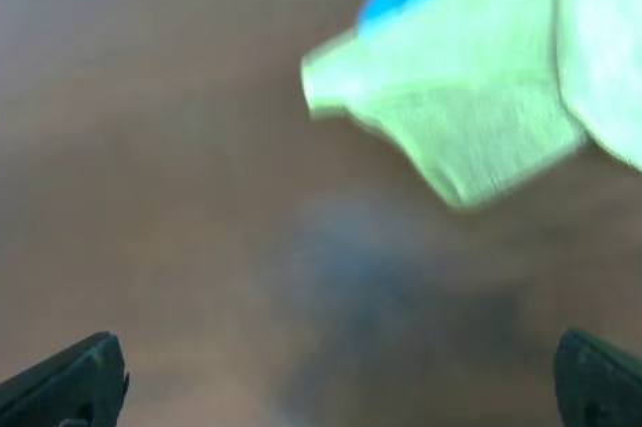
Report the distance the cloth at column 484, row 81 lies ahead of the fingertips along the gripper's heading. 171mm more.
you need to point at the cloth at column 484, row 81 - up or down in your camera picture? Go up to aim at the cloth at column 484, row 81.
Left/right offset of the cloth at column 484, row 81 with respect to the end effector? 80mm to the right, more or less.
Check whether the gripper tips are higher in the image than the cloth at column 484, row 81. No.
